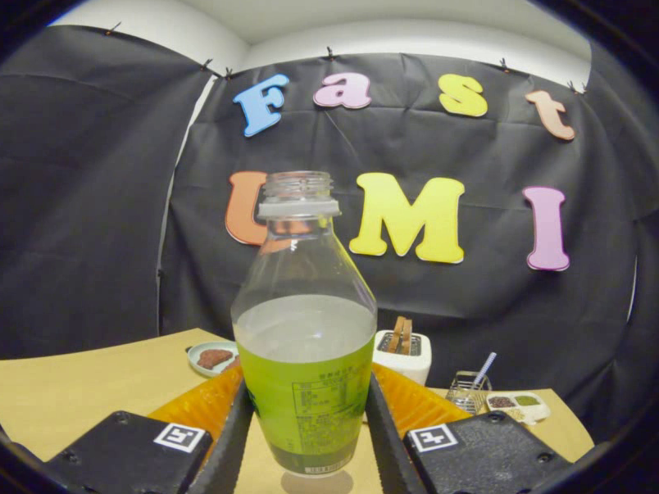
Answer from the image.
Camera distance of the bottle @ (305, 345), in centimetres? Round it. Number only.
9
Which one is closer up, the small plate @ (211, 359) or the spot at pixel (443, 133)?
small plate @ (211, 359)
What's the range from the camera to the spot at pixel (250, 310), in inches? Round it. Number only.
4
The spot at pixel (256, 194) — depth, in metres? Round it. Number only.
0.82
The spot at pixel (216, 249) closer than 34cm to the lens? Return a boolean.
false
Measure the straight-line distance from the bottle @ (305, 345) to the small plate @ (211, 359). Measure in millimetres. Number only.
596
